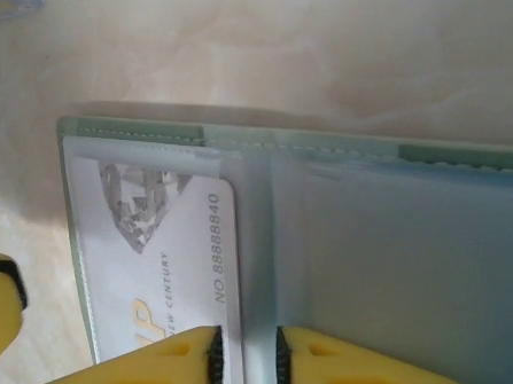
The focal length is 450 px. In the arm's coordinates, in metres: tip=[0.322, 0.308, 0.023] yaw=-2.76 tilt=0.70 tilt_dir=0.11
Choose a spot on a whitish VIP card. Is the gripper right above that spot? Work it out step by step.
Whitish VIP card: at (154, 229)
Going straight down, the gripper lands at: (272, 331)
Offset right in the picture ≈ -0.037 m
Offset up in the picture ≈ 0.014 m
Picture right, in the arm's axes = (cos(yaw), sin(yaw)) = (cos(-2.76), sin(-2.76)) = (-0.928, -0.372)
Picture up, in the arm's axes = (-sin(yaw), cos(yaw)) = (0.372, -0.928)
Move = offset right × picture right + offset up × picture up = -0.037 × (-0.928, -0.372) + 0.014 × (0.372, -0.928) = (0.040, 0.001) m
Goal = tip + move = (0.322, 0.308) + (0.040, 0.001) = (0.362, 0.309) m
Length of the move = √(0.040² + 0.001²) = 0.040 m
Lined up (within 0.02 m)? 0.040 ≥ 0.02, so no
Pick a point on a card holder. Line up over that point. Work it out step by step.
Card holder: at (458, 259)
Going straight down, the gripper lands at: (272, 331)
Offset right in the picture ≈ 0.035 m
Offset up in the picture ≈ 0.026 m
Picture right, in the arm's axes = (cos(yaw), sin(yaw)) = (cos(-2.76), sin(-2.76)) = (-0.928, -0.372)
Picture up, in the arm's axes = (-sin(yaw), cos(yaw)) = (0.372, -0.928)
Move = offset right × picture right + offset up × picture up = 0.035 × (-0.928, -0.372) + 0.026 × (0.372, -0.928) = (-0.023, -0.037) m
Goal = tip + move = (0.322, 0.308) + (-0.023, -0.037) = (0.299, 0.271) m
Length of the move = √((-0.023)² + (-0.037)²) = 0.044 m
Already lined up (within 0.02 m)? 0.044 ≥ 0.02, so no
